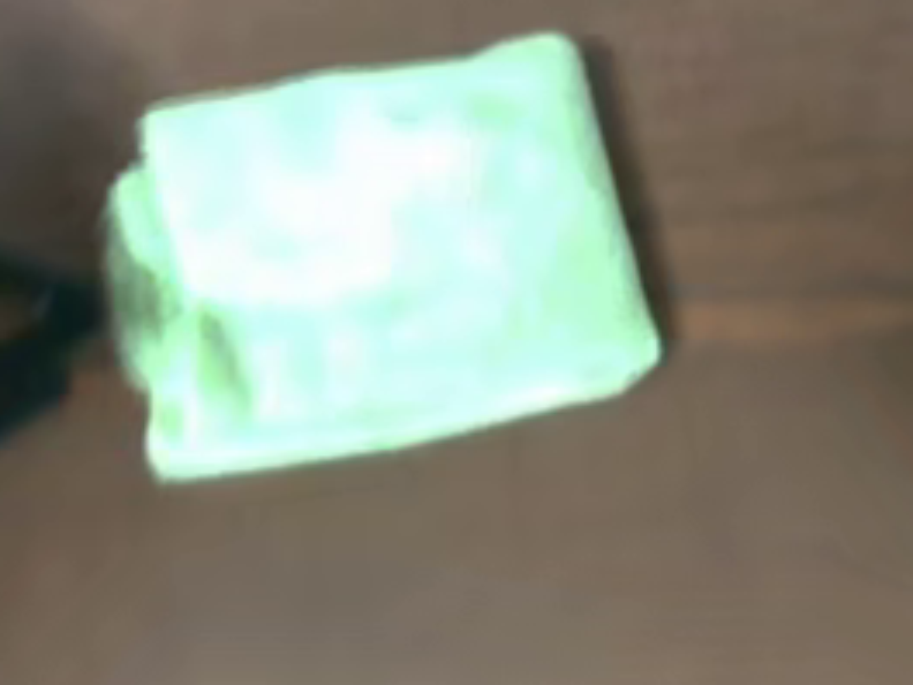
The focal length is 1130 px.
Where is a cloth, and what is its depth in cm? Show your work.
Pixel: (371, 257)
Opposite edges: (114, 306), (621, 211)
Size in pixels = √((621 - 114)² + (306 - 211)²) = 516 px
Real size ≈ 15.7 cm
Distance from the camera = focal length · real size / size in pixels = 1130 · 15.7 / 516 = 34.4 cm
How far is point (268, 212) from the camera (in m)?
0.32
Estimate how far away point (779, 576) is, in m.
0.32
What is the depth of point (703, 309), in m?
0.34
